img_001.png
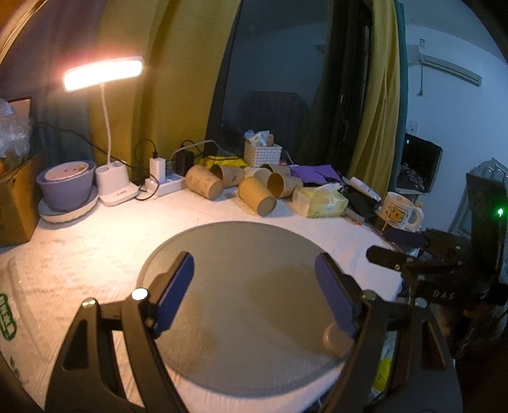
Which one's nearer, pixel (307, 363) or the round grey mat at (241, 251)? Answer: It looks like pixel (307, 363) is nearer.
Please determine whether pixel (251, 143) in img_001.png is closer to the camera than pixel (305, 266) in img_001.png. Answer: No.
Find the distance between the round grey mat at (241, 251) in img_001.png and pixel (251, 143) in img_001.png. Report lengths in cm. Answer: Around 37.9 centimeters, point to point.
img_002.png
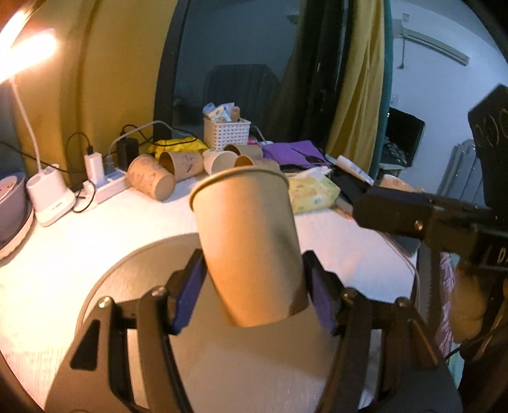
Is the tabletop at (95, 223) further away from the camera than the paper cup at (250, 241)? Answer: Yes.
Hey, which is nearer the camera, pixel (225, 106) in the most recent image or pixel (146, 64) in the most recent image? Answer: Pixel (146, 64) in the most recent image, by the look of it.
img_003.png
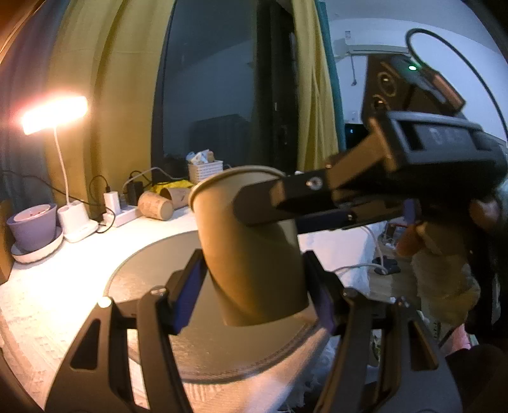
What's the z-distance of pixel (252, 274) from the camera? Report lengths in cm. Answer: 8.6 centimeters, roughly.
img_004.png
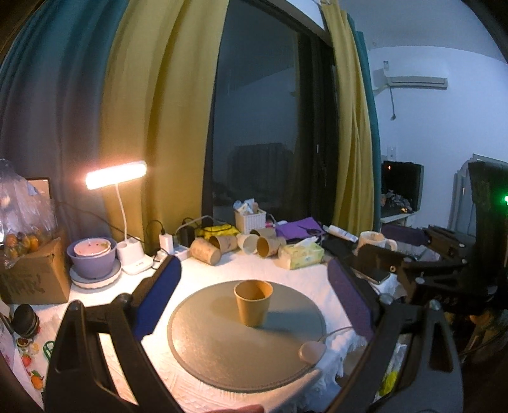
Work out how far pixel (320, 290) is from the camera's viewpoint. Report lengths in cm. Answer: Approximately 43.7 centimeters.
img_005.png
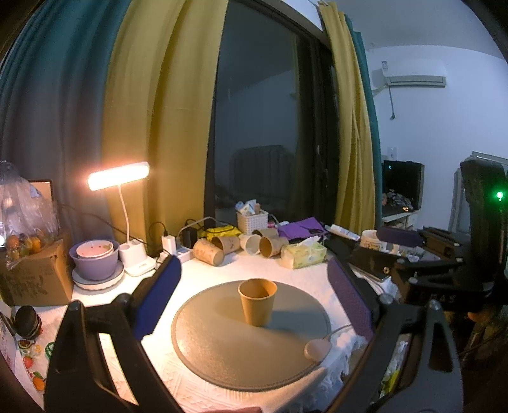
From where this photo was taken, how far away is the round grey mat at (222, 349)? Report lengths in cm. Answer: Roughly 26.0 centimeters from the viewpoint.
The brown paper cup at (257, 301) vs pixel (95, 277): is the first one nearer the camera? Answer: Yes.
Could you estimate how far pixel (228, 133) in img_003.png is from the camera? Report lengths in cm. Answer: That's 98.2 centimeters.
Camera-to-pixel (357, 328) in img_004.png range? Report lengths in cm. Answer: 7.1 centimeters or so.
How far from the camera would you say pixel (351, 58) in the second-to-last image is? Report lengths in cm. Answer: Roughly 97.8 centimeters.
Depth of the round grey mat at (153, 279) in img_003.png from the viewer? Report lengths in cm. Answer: Approximately 23.6 centimeters.
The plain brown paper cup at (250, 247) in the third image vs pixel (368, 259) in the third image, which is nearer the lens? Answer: The plain brown paper cup at (250, 247) in the third image, it seems.
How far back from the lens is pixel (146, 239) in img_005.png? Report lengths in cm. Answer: Pixel (146, 239) in img_005.png sits about 55.0 centimeters away.
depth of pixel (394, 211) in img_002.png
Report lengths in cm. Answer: The depth is 8.0 centimeters.
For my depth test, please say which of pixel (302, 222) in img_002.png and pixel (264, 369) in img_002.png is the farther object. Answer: Pixel (302, 222) in img_002.png is more distant.
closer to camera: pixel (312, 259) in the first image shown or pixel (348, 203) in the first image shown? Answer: Should be pixel (312, 259) in the first image shown.
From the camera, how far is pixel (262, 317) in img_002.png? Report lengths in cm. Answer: 8.1 centimeters.
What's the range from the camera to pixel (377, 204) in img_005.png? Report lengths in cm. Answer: 111.3 centimeters.
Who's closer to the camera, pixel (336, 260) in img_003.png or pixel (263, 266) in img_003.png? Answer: Pixel (263, 266) in img_003.png is closest.
